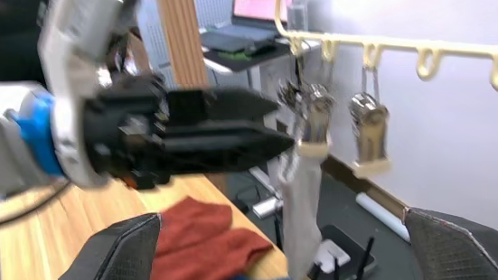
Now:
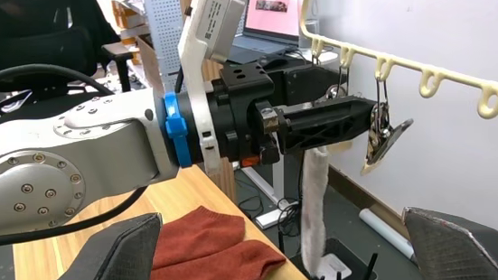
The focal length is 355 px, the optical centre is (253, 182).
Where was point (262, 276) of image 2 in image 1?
[248, 264]
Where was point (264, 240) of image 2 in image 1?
[251, 228]
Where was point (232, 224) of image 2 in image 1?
[219, 213]
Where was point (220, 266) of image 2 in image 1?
[206, 255]
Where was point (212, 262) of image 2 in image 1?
[199, 252]
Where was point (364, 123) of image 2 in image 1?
moved
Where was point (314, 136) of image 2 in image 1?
moved
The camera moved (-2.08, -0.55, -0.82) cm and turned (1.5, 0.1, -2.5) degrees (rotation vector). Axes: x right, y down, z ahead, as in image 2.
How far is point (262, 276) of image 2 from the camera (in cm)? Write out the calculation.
In image 1: (248, 264)
Lens distortion: small
With the camera's turn undone = (248, 264) rotated by (-1.5, -0.1, 2.5) degrees = (244, 274)
Shift in x = 244 - 262 = -18 px
Pixels from centre = 244 - 253 = -9 px
Depth = (focal length * move right - pixels from centre * move ahead) / shift = (355 * (-2.08) - (-9) * (-0.82)) / (-18) = (-738.4 - 7.38) / (-18) = -745.78 / (-18) = 41.4 cm
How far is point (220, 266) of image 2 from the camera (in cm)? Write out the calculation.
In image 1: (206, 255)
Lens distortion: small
With the camera's turn undone = (206, 255) rotated by (-1.5, -0.1, 2.5) degrees = (202, 263)
Shift in x = 202 - 220 = -18 px
Pixels from centre = 202 - 253 = -51 px
Depth = (focal length * move right - pixels from centre * move ahead) / shift = (355 * (-2.08) - (-51) * (-0.82)) / (-18) = (-738.4 - 41.82) / (-18) = -780.22 / (-18) = 43.3 cm
